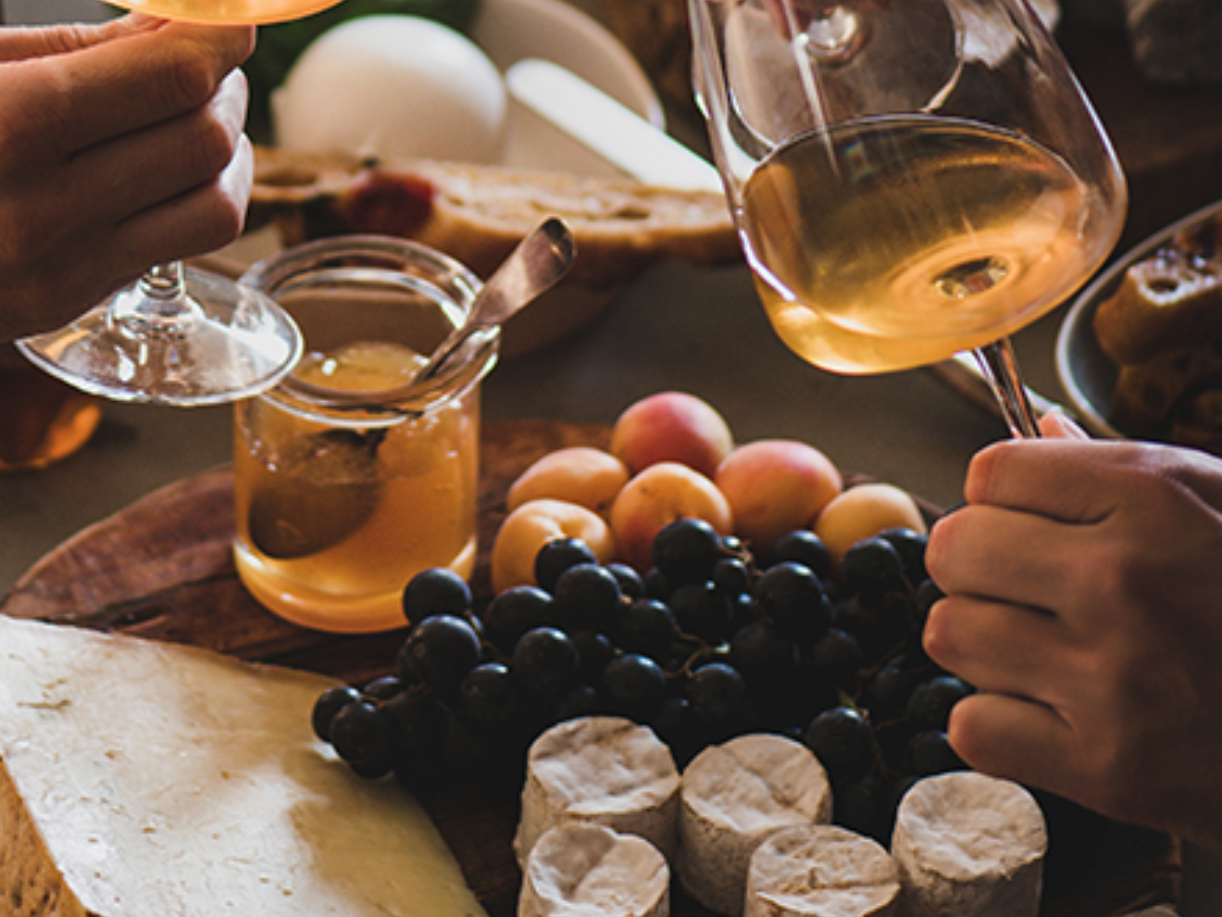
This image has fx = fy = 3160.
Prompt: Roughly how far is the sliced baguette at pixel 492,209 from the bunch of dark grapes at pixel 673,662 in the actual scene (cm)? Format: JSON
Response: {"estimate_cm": 19.4}

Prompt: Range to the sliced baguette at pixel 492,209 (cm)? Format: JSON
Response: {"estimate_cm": 100.8}

